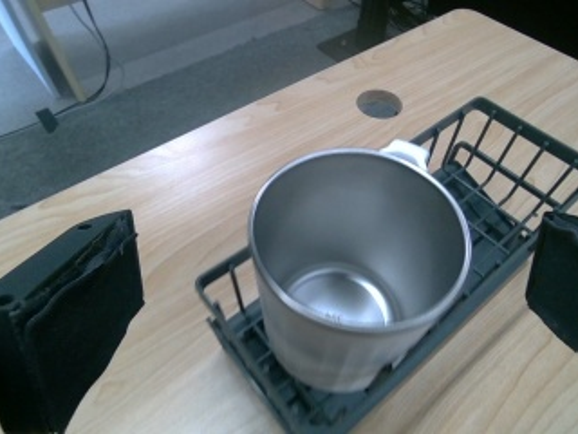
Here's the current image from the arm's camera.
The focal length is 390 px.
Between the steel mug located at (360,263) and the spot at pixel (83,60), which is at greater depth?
The spot at pixel (83,60).
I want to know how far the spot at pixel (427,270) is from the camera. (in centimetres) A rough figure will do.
18 centimetres.
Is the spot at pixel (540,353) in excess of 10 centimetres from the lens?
Yep.
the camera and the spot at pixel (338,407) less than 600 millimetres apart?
Yep.
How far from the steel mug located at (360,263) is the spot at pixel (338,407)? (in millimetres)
96 millimetres.
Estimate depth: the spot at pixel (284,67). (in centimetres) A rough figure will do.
159 centimetres.
